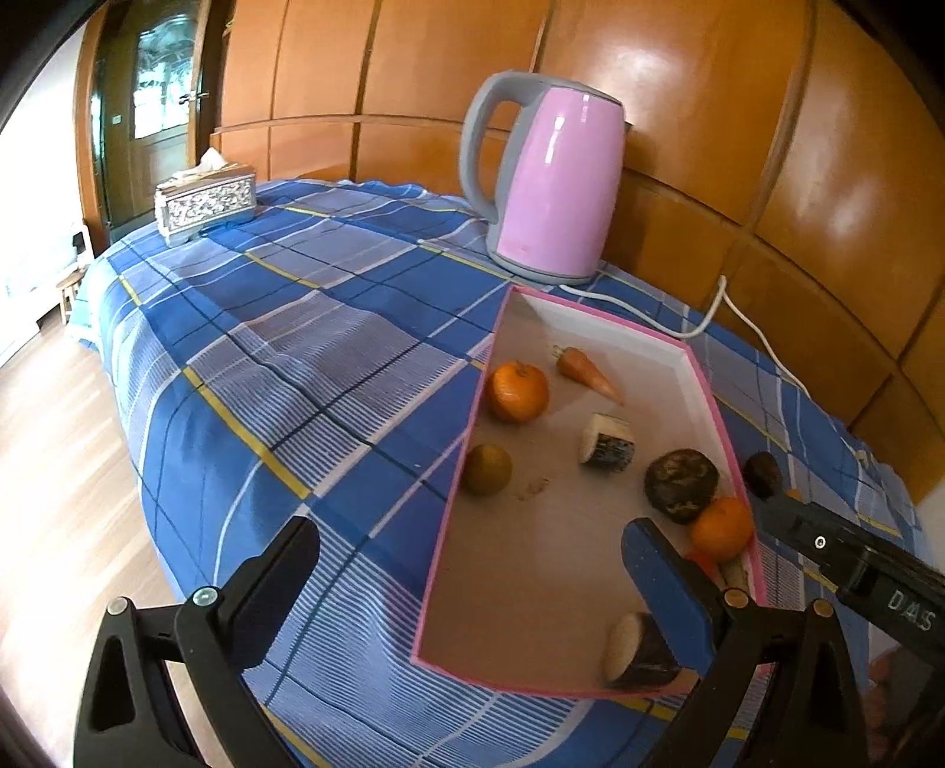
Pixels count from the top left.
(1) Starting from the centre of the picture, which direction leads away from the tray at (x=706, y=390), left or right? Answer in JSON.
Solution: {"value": "left"}
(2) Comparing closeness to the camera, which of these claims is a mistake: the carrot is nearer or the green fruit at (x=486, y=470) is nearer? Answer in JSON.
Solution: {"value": "the carrot is nearer"}
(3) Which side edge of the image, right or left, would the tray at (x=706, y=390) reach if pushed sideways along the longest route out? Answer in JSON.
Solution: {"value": "left"}
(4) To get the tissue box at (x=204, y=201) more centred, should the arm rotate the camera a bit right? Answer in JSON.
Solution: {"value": "no"}
